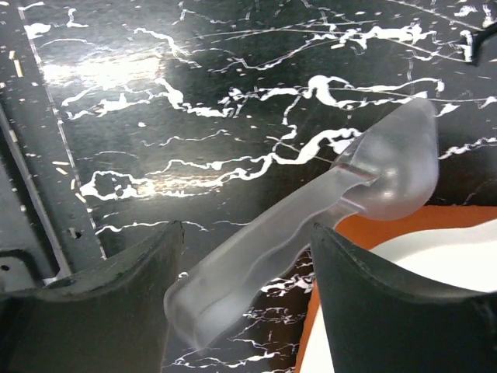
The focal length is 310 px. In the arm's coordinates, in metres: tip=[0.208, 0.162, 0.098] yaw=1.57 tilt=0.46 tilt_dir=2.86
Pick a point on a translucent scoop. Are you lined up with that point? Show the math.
Translucent scoop: at (384, 176)
Going straight down, the gripper lands at: (232, 166)
Offset right in the picture ≈ 0.105 m
Offset up in the picture ≈ -0.002 m
Picture right, in the arm's axes = (cos(yaw), sin(yaw)) = (cos(1.57), sin(1.57)) = (0.001, 1.000)
Picture up, in the arm's axes = (-sin(yaw), cos(yaw)) = (-1.000, 0.001)
Move = offset right × picture right + offset up × picture up = 0.105 × (0.001, 1.000) + (-0.002) × (-1.000, 0.001) = (0.002, 0.105) m
Goal = tip + move = (0.208, 0.162) + (0.002, 0.105) = (0.210, 0.267) m
Distance to move = √(0.002² + 0.105²) = 0.105 m
Lined up (within 0.02 m)? 0.105 ≥ 0.02, so no
